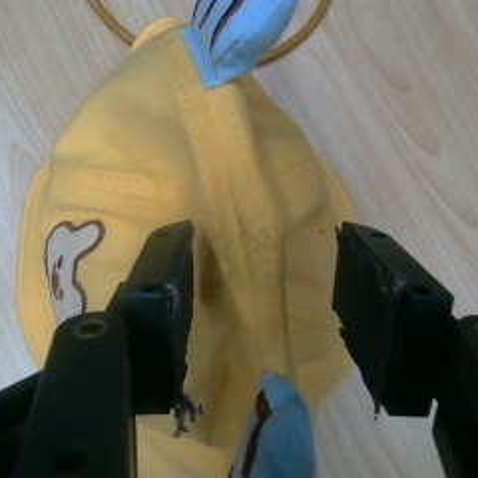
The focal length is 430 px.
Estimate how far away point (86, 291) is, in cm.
13.8
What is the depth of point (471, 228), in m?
0.26
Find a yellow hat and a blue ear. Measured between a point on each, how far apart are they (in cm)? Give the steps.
Yellow hat: pixel (230, 146), depth ≈ 9.4 cm
Blue ear: pixel (236, 28), depth ≈ 10.9 cm
Offset across the image ≈ 3.3 cm
Depth offset = 10.9 - 9.4 = 1.5 cm
Straight-line distance = √(offset across the image² + depth offset²) = √(3.3² + 1.5²) = 3.6 cm
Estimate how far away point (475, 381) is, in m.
0.06
